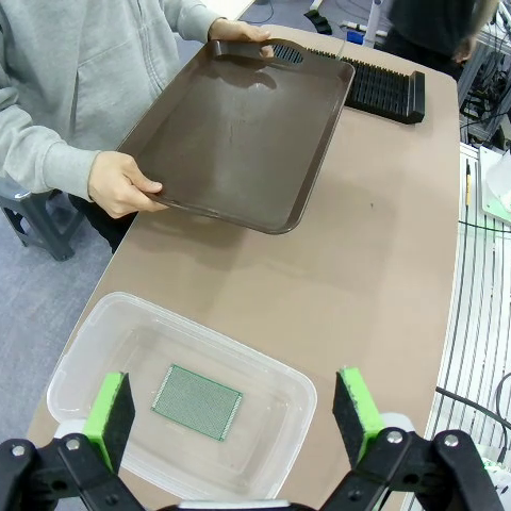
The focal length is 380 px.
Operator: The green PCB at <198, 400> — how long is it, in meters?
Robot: I make the green PCB at <198, 400> about 0.118 m.
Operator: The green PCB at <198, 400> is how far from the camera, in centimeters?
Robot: I'd estimate 54.5 cm.
